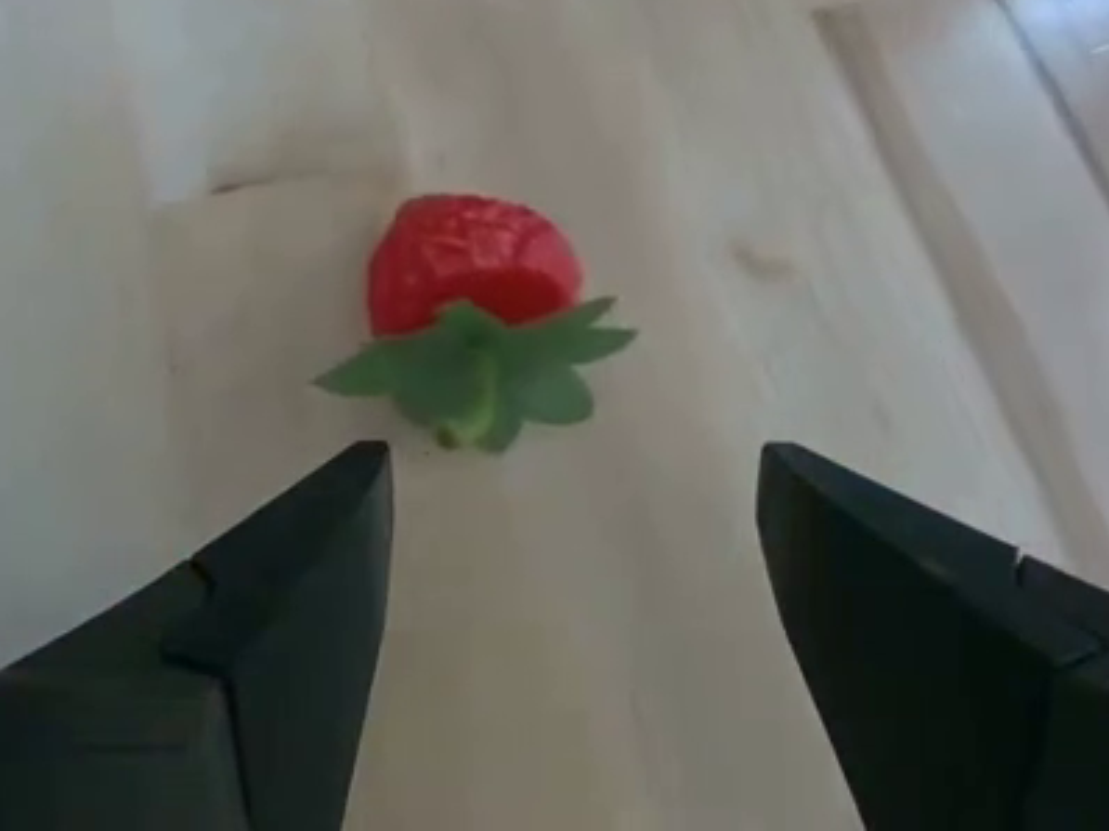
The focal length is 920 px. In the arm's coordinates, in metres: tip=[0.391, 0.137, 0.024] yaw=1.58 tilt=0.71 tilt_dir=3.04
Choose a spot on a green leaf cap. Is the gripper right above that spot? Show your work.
Green leaf cap: at (486, 366)
Going straight down, the gripper lands at: (561, 525)
Gap right in the image ≈ -0.014 m
Gap up in the image ≈ 0.018 m
Image right, in the arm's axes = (cos(yaw), sin(yaw)) = (cos(1.58), sin(1.58)) = (-0.009, 1.000)
Image up, in the arm's axes = (-sin(yaw), cos(yaw)) = (-1.000, -0.009)
Move = gap right × image right + gap up × image up = -0.014 × (-0.009, 1.000) + 0.018 × (-1.000, -0.009) = (-0.018, -0.014) m
Target = tip + move = (0.391, 0.137) + (-0.018, -0.014) = (0.373, 0.123) m
Length of the move = √((-0.018)² + (-0.014)²) = 0.023 m
Lined up (within 0.02 m)? 0.023 ≥ 0.02, so no
